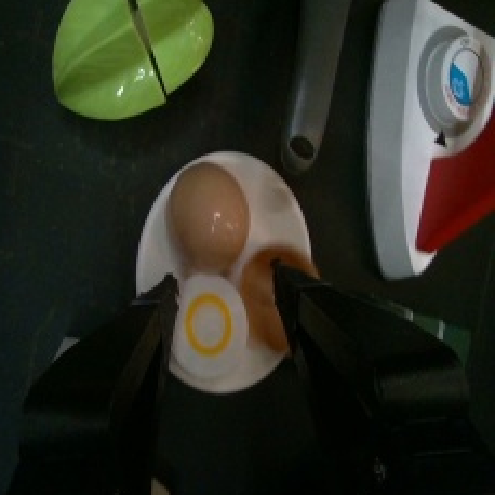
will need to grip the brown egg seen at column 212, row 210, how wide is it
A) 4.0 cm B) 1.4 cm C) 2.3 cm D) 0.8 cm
A)
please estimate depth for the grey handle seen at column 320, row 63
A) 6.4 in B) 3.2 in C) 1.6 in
A)
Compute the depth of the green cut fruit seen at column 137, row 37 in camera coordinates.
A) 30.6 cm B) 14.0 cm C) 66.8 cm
B)
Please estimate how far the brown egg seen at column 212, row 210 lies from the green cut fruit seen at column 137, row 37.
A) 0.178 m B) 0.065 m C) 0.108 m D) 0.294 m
B)
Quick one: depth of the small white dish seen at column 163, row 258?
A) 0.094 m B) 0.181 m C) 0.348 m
B)
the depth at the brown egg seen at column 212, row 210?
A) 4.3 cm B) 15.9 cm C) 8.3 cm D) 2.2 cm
B)
